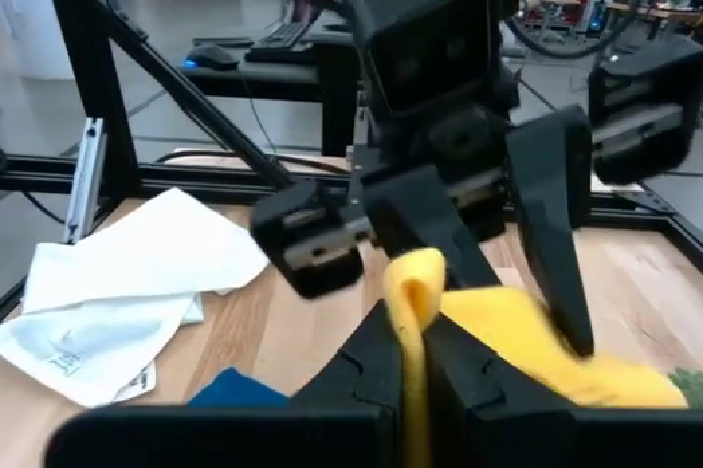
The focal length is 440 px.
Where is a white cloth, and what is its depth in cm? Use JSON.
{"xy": [114, 286], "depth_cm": 38.0}
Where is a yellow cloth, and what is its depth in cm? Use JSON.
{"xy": [495, 313], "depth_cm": 12.8}
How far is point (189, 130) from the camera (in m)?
2.899
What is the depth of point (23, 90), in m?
3.569
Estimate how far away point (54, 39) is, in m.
3.615
